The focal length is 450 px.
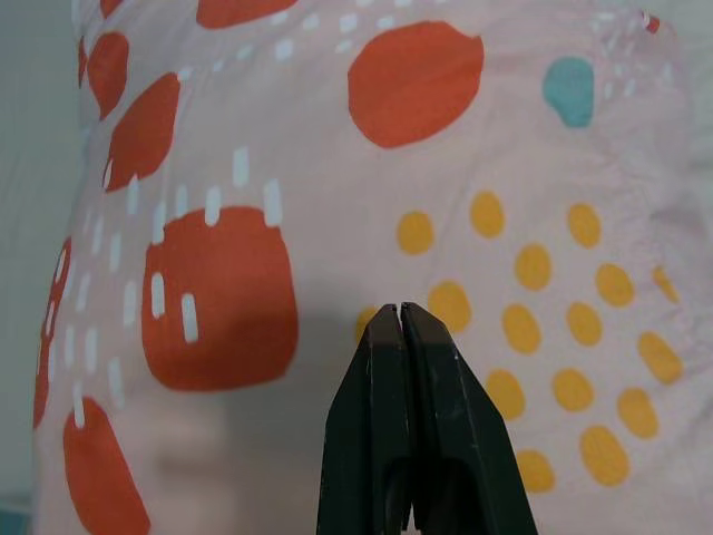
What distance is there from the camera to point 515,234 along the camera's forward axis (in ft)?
0.488

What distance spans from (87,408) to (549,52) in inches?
8.23

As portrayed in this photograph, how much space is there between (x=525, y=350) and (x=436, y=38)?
117 mm

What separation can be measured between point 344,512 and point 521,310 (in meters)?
0.101

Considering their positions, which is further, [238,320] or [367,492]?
[238,320]

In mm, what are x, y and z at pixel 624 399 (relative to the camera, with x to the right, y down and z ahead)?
(83, 43, 137)

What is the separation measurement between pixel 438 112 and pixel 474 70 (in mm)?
23

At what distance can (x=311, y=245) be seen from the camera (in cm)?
14.7

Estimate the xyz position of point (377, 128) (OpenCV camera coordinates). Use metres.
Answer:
(0.008, -0.046, 0.157)

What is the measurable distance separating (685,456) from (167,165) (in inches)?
7.75

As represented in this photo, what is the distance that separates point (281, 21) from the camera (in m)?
0.181

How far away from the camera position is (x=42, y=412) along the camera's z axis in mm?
160

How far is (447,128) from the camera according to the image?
6.13 inches

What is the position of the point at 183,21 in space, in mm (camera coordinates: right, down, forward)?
(-75, -104, 196)

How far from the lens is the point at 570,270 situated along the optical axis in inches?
5.85

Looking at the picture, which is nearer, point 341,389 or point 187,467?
point 341,389

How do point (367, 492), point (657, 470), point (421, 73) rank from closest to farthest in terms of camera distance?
point (367, 492) → point (657, 470) → point (421, 73)

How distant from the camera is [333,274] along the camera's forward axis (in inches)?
5.67

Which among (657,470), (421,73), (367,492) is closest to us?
(367,492)

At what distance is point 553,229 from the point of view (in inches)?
5.97

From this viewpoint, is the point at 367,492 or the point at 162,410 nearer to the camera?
the point at 367,492

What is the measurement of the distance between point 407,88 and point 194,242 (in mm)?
93

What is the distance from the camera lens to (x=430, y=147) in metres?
0.154
